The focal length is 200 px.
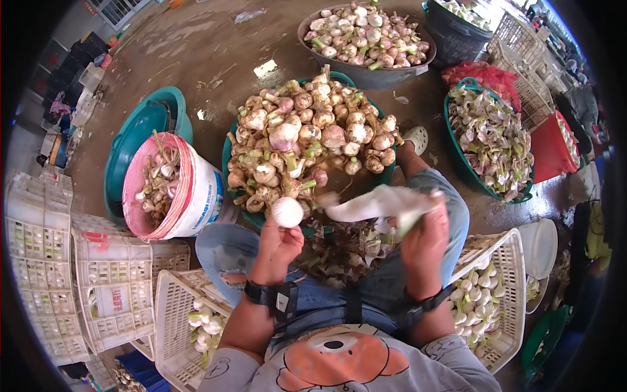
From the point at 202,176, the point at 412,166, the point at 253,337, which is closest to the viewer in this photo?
the point at 253,337

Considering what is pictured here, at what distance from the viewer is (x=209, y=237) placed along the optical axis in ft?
1.365

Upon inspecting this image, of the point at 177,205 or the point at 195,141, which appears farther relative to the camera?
the point at 195,141

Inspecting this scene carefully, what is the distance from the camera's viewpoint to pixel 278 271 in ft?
1.068

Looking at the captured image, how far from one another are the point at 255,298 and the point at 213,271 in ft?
0.541

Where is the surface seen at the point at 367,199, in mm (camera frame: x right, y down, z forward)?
(79, 1, 270)

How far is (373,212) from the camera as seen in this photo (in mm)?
263

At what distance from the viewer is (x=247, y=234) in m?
0.437

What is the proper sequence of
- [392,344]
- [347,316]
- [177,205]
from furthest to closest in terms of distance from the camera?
[177,205] → [347,316] → [392,344]

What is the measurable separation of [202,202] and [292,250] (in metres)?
0.312

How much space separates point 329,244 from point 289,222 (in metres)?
0.262

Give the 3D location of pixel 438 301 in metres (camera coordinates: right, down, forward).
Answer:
(0.202, 0.162, 0.237)

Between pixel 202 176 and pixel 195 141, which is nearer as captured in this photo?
pixel 202 176

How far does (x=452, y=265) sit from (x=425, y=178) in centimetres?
24.3

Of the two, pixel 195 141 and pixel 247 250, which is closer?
pixel 247 250

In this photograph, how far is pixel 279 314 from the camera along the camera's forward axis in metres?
0.289

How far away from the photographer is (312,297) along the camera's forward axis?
40.6 cm

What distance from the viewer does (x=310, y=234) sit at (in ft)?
1.921

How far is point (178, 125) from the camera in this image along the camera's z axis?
642 mm

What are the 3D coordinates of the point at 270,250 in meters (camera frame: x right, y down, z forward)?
(-0.069, 0.090, 0.338)

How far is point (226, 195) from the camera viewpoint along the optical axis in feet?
2.088

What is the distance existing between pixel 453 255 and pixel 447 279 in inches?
2.12

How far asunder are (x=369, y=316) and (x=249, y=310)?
0.225 metres
